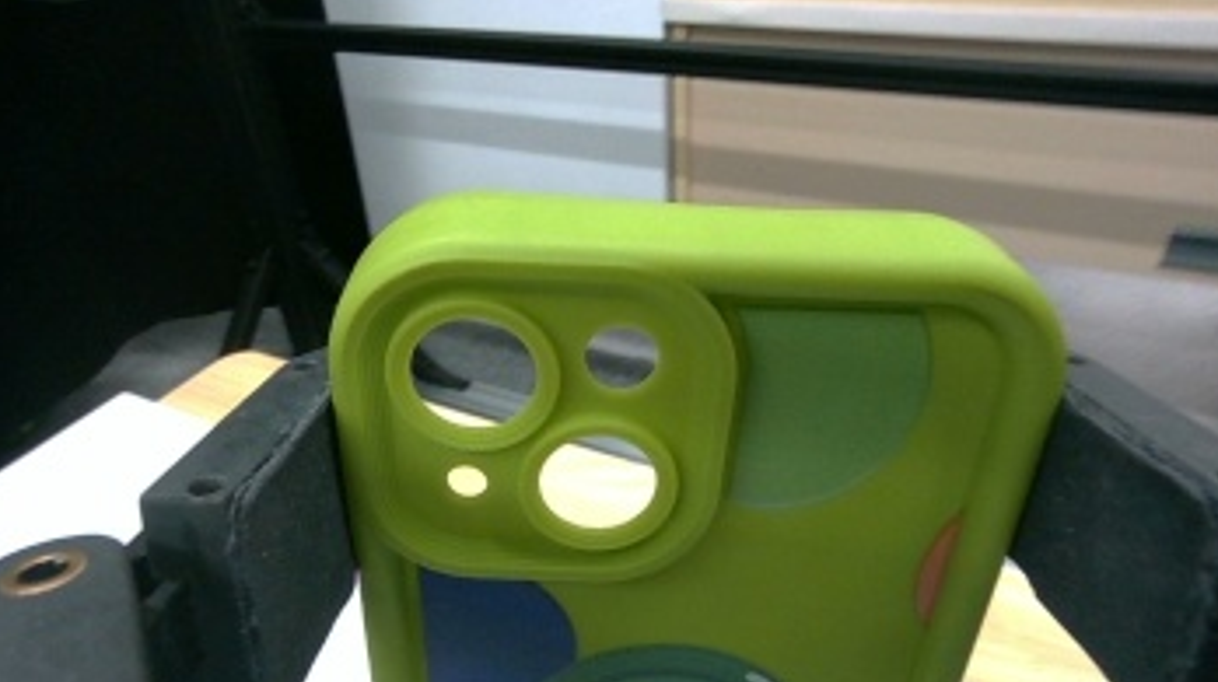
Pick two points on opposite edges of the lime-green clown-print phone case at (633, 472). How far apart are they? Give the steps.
Real size: about 7.4 cm
Edge pixels: (344, 472), (1030, 472)
Size in pixels = 1030 - 344 = 686 px
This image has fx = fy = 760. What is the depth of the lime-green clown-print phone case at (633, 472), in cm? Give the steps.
Depth = focal length * real size / size in pixels = 760 * 7.4 / 686 = 8.2 cm
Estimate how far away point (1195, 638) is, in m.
0.066
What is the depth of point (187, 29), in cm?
133.8
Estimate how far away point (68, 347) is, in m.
1.360
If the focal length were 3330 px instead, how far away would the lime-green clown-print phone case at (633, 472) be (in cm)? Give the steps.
Depth = focal length * real size / size in pixels = 3330 * 7.4 / 686 = 35.9 cm
